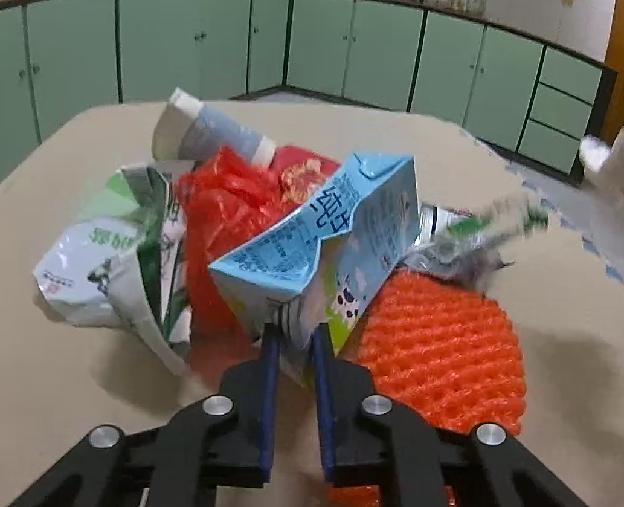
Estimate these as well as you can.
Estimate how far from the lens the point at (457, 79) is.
Approximately 191.0 centimetres.
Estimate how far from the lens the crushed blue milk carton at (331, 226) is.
Approximately 14.4 centimetres.
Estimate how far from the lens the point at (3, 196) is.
Approximately 25.1 centimetres.
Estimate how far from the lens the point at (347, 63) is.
Approximately 220.0 centimetres.
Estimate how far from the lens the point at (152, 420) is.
Approximately 13.4 centimetres.
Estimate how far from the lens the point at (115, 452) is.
Approximately 6.0 centimetres.
